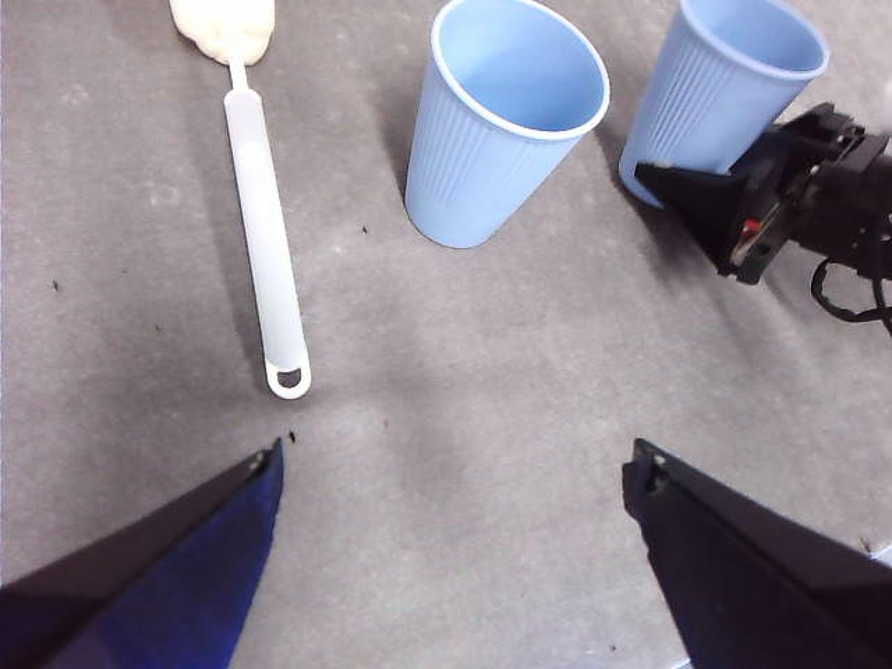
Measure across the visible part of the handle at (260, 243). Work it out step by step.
Physical size ≈ 1.9 cm
Edges: (246, 246), (286, 239)
Size in pixels = √((286 − 246)² + (246 − 239)²) = 41 px
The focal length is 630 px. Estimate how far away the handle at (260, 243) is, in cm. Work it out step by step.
Distance = focal length × physical size / size in pixels = 630 × 1.9 / 41 = 29.2 cm
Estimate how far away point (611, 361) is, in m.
0.358
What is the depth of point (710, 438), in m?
0.356
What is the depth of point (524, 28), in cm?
29.6
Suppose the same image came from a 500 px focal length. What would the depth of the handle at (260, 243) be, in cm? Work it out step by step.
Distance = focal length × physical size / size in pixels = 500 × 1.9 / 41 = 23.2 cm
